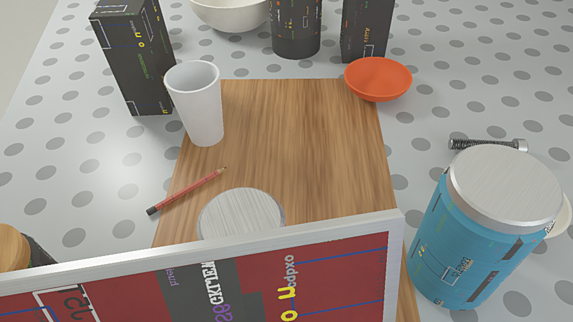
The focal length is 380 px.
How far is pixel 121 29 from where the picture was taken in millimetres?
465

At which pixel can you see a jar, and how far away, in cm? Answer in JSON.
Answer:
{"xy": [481, 224], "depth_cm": 26.6}

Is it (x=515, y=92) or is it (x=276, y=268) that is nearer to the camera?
(x=276, y=268)

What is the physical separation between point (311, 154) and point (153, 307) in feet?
1.08

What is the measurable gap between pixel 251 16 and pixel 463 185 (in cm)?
50.9

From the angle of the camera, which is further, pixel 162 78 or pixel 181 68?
pixel 162 78

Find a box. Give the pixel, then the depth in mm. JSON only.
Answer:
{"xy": [136, 52], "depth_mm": 490}

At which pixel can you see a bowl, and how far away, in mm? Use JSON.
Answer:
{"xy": [377, 78], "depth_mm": 607}

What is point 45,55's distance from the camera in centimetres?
69.1

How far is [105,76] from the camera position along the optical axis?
0.64 meters

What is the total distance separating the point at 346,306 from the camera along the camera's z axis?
0.765ft

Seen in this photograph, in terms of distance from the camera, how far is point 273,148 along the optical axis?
0.52m

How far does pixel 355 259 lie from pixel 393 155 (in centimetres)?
31.1

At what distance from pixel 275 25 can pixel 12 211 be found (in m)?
0.46

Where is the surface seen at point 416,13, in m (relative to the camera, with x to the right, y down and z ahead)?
(0.260, -0.297, 0.756)

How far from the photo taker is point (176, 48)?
2.275 ft

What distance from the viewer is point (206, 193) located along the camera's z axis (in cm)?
46.7

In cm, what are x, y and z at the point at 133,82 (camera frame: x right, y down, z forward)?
(-21.2, -11.0, 52.3)

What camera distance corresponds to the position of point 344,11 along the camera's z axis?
0.61 meters

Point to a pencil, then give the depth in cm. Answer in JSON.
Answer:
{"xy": [183, 191], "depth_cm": 46.1}
